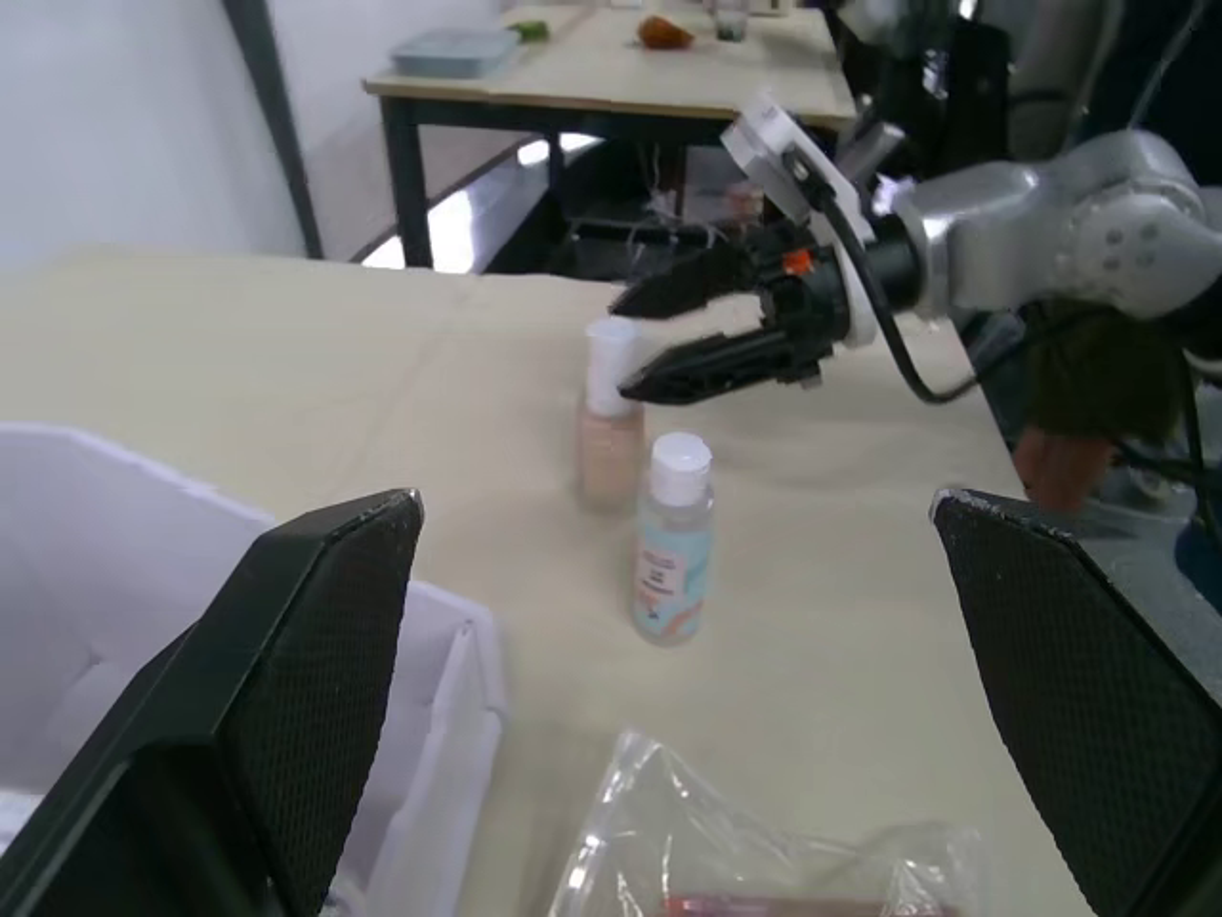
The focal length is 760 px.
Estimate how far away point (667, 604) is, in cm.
32.5
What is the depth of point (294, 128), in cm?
115.8
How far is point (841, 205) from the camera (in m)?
0.321
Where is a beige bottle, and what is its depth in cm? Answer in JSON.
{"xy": [608, 419], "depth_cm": 37.0}
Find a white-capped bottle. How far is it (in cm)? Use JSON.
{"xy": [676, 495], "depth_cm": 29.5}
